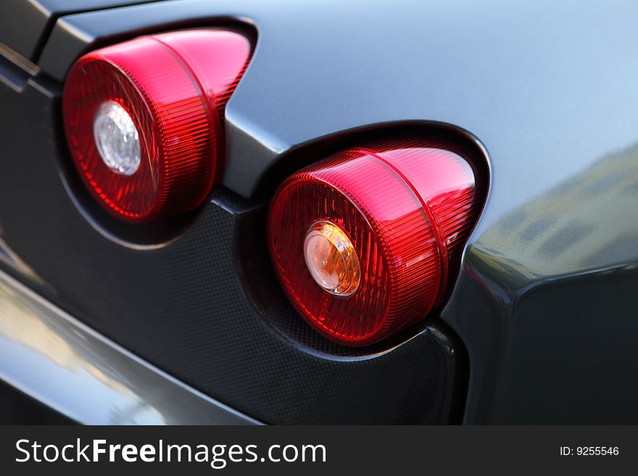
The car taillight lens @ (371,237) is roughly 14 cm across.
